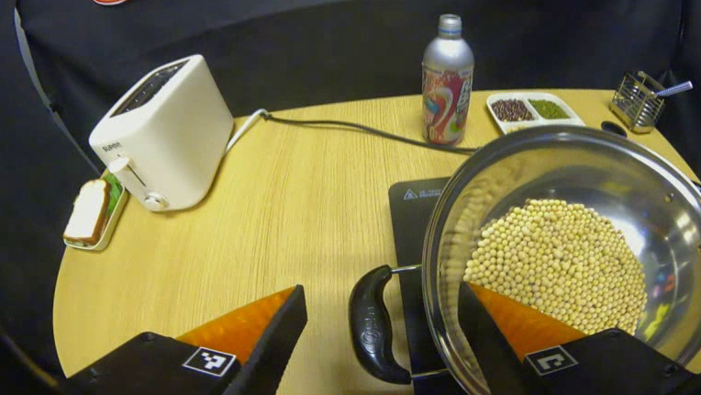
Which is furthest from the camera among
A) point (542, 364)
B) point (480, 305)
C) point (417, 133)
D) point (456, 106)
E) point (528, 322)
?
point (417, 133)

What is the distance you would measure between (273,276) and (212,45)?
1.374 feet

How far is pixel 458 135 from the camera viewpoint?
345 mm

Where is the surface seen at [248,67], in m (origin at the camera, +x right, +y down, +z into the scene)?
(-0.182, -0.243, 0.433)

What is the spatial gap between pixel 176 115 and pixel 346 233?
25.7 centimetres

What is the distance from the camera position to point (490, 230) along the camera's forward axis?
19.5 centimetres

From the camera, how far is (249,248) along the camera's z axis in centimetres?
31.1

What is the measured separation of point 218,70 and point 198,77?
109 mm

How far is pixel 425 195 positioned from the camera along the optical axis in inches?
10.24

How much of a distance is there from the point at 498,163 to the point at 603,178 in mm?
108

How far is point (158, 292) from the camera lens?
0.906 ft

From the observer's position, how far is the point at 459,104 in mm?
301

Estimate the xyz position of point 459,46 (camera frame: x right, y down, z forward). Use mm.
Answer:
(110, -178, 252)

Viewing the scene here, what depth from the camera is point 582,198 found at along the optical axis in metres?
0.188

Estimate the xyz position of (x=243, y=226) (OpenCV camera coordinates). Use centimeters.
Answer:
(-12.7, 4.0, 33.2)

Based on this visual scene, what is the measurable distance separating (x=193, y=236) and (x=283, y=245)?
12.6 centimetres

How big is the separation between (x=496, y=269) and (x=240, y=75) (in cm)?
49.2

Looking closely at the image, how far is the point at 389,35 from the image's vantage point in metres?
0.395

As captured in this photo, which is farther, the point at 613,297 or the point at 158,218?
the point at 158,218

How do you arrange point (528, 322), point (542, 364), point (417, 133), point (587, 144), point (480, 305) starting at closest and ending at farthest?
point (542, 364), point (528, 322), point (480, 305), point (587, 144), point (417, 133)

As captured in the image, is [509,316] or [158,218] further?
[158,218]

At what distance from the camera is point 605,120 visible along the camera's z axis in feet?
1.104

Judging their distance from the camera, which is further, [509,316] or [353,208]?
[353,208]
